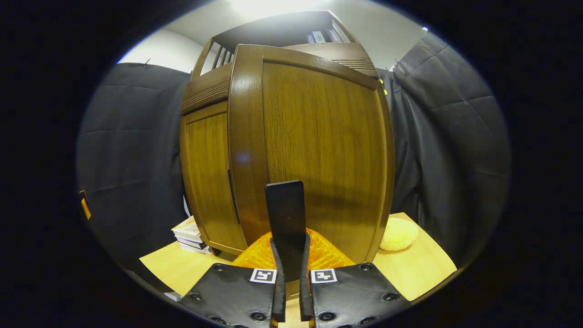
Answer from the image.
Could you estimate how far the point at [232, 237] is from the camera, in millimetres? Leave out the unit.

345

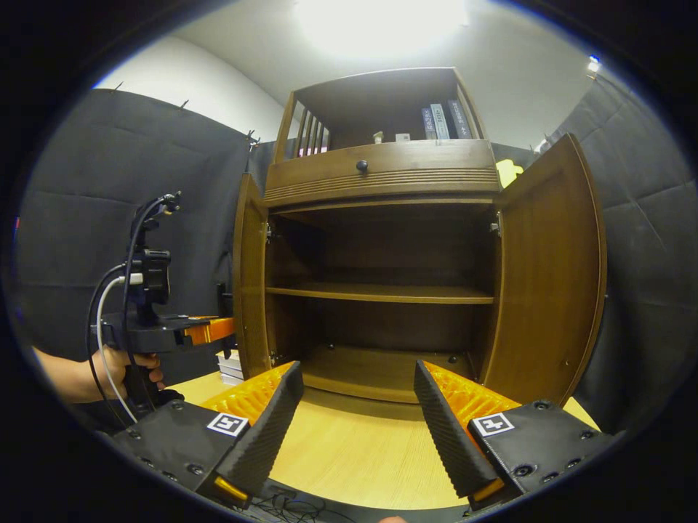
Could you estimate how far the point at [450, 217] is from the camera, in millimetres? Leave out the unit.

582

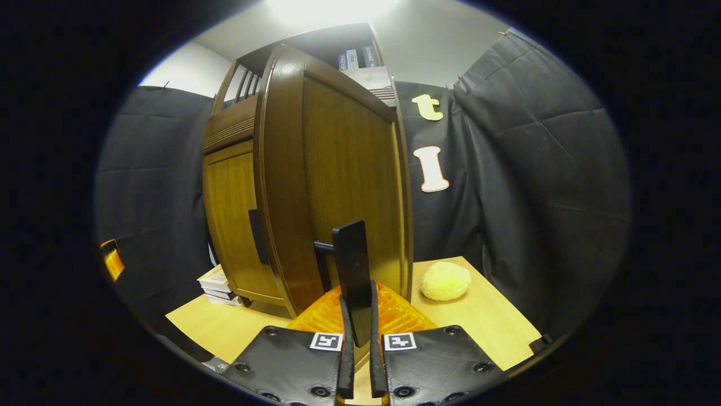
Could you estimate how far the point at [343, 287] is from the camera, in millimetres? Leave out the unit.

108

